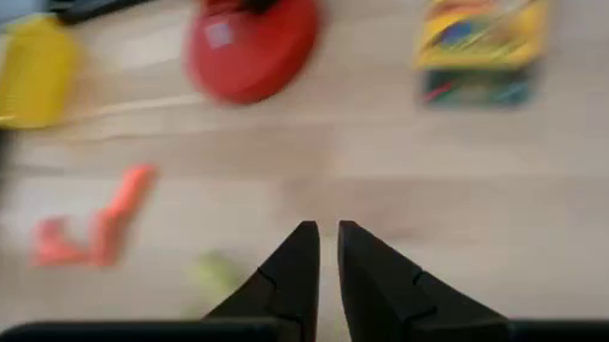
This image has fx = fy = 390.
Which one's further back, pixel <285, 307> or pixel <520, 42>? Format: JSON
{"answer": "pixel <520, 42>"}
How far is pixel <388, 181> from me, looking through this camera? Answer in inches. Format: JSON
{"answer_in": 11.4}
Which would the camera see as farther away: pixel <556, 161> or pixel <149, 293>? Format: JSON
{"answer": "pixel <149, 293>"}
Please verify whether the lens is less than 4 inches from pixel <533, 198>. Format: JSON
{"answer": false}
